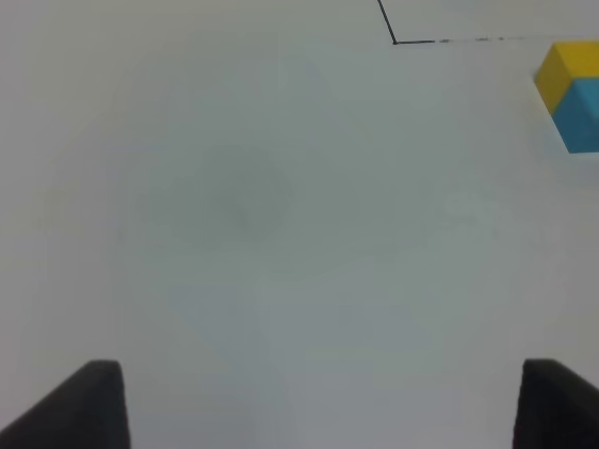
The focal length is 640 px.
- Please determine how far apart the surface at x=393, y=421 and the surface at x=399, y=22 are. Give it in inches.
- About 13 in
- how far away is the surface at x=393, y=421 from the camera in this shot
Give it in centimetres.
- About 34 cm
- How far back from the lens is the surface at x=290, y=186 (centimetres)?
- About 43 cm
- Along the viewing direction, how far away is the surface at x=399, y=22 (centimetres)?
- About 54 cm
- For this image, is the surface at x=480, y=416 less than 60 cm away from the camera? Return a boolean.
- True
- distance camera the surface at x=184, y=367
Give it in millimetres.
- About 347 mm
